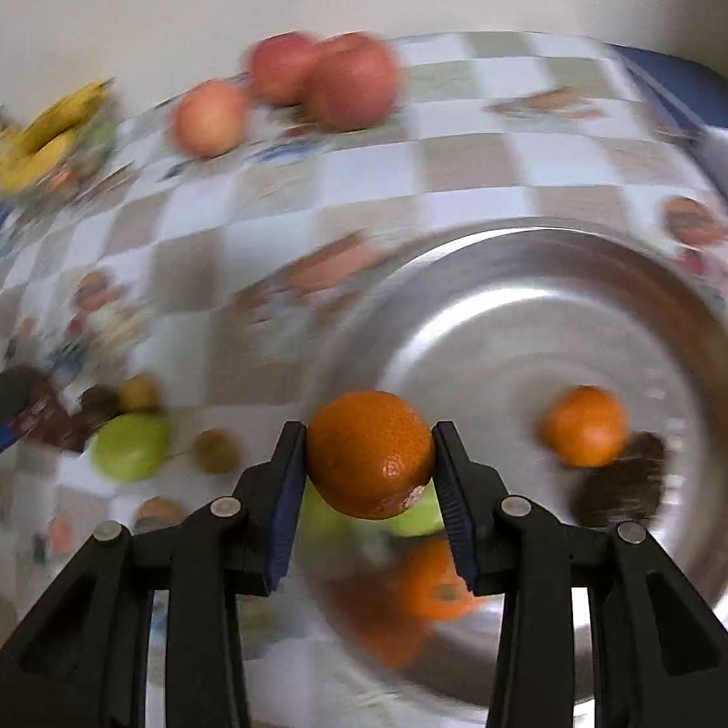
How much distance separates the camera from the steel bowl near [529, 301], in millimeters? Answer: 196 mm.
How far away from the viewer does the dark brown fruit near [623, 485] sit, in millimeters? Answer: 128 mm.
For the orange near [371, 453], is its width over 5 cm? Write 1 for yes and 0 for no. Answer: 0
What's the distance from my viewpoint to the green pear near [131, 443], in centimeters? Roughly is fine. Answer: 17 cm.
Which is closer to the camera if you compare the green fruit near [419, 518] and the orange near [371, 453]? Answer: The orange.
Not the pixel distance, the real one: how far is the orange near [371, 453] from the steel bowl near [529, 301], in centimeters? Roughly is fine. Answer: 14 cm.
